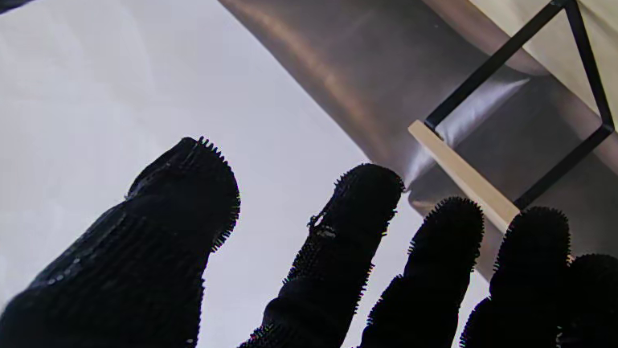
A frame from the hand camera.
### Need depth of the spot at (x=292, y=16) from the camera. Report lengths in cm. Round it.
About 61 centimetres.

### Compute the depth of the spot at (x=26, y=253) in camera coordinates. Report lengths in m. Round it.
It's about 0.67 metres away.

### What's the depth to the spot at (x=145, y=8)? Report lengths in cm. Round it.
The camera is 66 centimetres from the spot at (x=145, y=8).

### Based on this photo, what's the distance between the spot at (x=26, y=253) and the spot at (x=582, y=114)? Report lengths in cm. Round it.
approx 76 centimetres

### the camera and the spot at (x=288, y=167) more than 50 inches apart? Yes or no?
no

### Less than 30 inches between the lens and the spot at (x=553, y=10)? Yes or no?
yes

